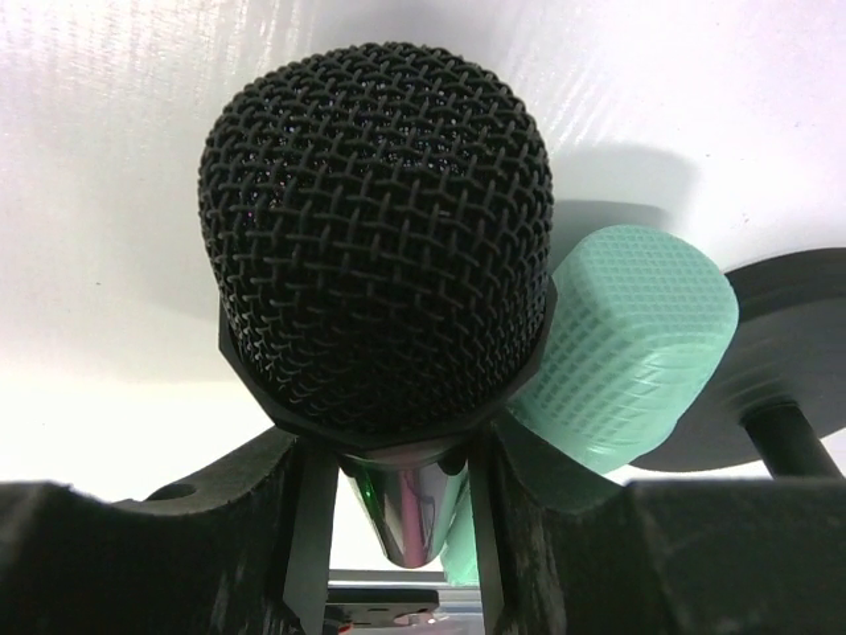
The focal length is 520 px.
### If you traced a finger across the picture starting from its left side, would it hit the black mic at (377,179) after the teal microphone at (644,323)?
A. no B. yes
A

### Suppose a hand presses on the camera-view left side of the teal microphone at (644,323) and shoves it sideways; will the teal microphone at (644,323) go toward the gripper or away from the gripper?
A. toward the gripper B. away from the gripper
B

